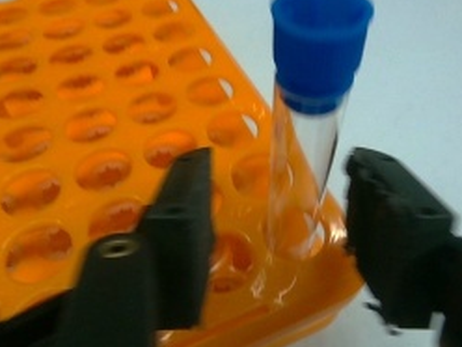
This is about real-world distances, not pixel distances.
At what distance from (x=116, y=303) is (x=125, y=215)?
68 mm

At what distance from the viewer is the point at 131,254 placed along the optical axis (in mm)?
70

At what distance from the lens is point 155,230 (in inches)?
2.90

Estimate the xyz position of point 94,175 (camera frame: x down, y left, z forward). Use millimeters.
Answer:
(1, 45, 135)

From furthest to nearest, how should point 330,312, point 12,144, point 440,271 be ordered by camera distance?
point 12,144, point 330,312, point 440,271

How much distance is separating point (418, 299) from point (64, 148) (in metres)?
0.117

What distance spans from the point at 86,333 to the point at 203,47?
14.3cm

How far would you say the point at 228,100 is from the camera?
0.155 metres

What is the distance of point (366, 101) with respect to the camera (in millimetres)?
223

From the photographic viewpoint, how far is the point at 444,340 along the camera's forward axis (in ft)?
0.233

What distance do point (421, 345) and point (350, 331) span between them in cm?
2.5

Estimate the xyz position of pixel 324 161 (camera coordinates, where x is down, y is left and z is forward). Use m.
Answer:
(-0.003, -0.021, 0.089)

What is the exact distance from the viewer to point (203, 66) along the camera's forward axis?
6.65 inches

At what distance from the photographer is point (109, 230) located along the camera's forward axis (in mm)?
123

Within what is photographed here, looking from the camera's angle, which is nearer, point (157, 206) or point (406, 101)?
point (157, 206)

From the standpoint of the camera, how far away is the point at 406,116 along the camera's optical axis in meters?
0.214
